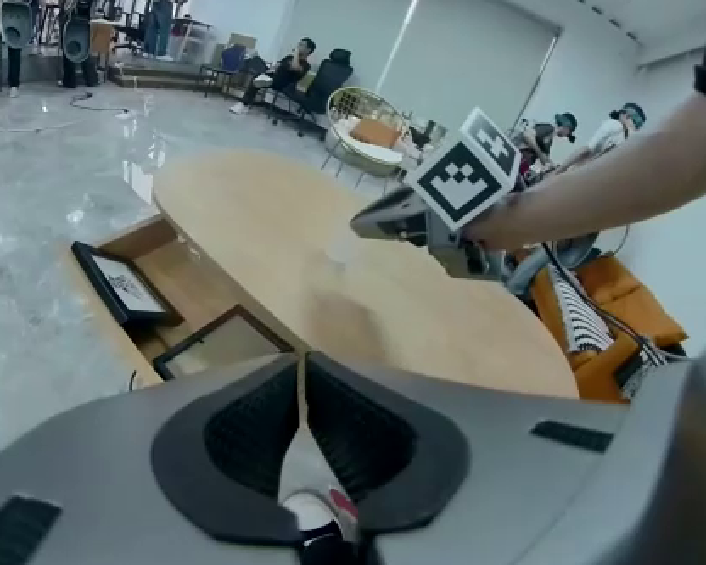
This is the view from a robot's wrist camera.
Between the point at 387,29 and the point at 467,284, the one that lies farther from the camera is the point at 387,29.
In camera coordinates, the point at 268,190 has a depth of 470 millimetres.
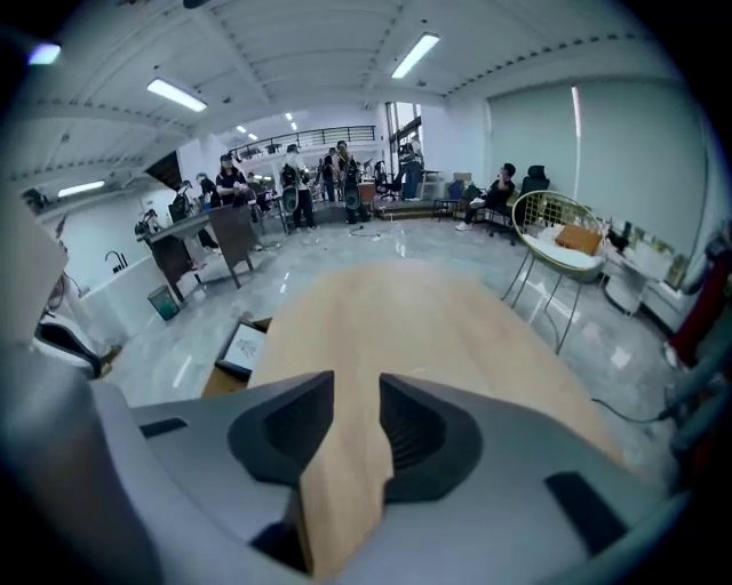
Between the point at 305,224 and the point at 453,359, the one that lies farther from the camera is the point at 305,224.
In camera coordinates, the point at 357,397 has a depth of 200 millimetres.
